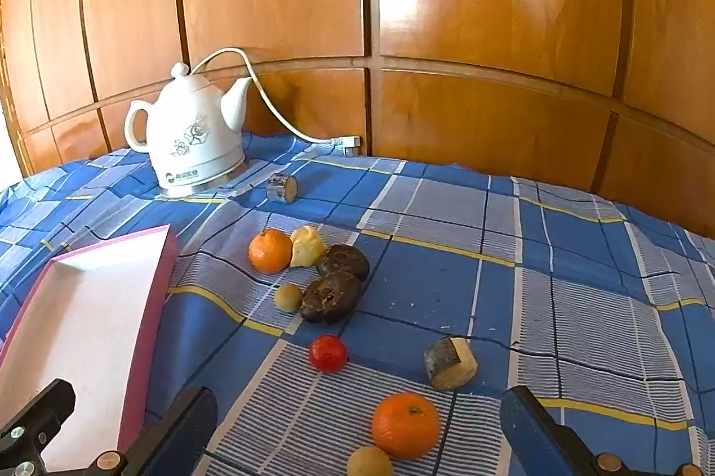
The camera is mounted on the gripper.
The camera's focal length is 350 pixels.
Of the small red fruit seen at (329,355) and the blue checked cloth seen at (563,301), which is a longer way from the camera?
the blue checked cloth
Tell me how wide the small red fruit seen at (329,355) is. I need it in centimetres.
2.5 centimetres
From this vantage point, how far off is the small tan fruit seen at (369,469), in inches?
6.4 inches
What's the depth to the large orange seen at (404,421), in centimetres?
17.4 centimetres
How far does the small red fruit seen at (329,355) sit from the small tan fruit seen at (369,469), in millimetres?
84 millimetres
